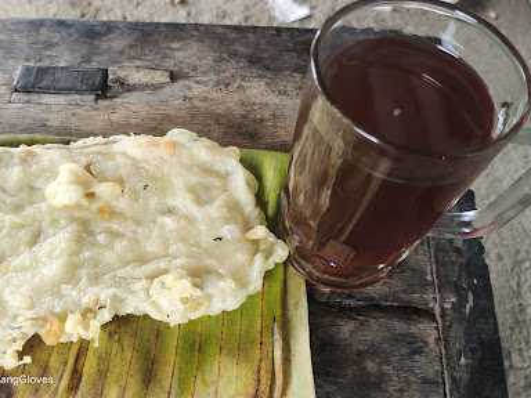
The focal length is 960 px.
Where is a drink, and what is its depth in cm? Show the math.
Location: (369, 174)
Endpoints: (311, 279), (441, 50)
Apparent size = sqrt((441 - 311)^2 + (279 - 50)^2) = 263 px
Physical size: about 10.4 cm
Distance from the camera = focal length * physical size / apparent size = 960 * 10.4 / 263 = 38.0 cm
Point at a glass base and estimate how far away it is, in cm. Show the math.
Location: (338, 282)
Endpoints: (286, 261), (386, 277)
Apparent size = sqrt((386 - 286)^2 + (277 - 261)^2) = 101 px
Physical size: about 4.6 cm
Distance from the camera = focal length * physical size / apparent size = 960 * 4.6 / 101 = 43.7 cm
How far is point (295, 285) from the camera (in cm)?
43.0
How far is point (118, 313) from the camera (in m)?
0.407
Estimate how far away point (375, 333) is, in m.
0.429
